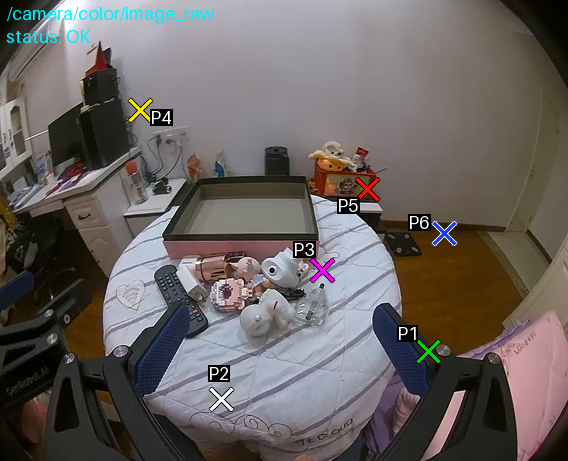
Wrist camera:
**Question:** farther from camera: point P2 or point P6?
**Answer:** Point P6.

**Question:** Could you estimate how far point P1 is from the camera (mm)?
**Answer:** 62 millimeters.

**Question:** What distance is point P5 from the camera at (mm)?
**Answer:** 1157 millimeters.

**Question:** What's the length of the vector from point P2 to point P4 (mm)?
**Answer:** 1514 millimeters.

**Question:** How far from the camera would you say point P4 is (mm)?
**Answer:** 980 millimeters.

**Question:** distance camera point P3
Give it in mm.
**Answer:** 372 millimeters.

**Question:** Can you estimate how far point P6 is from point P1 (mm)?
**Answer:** 2156 millimeters.

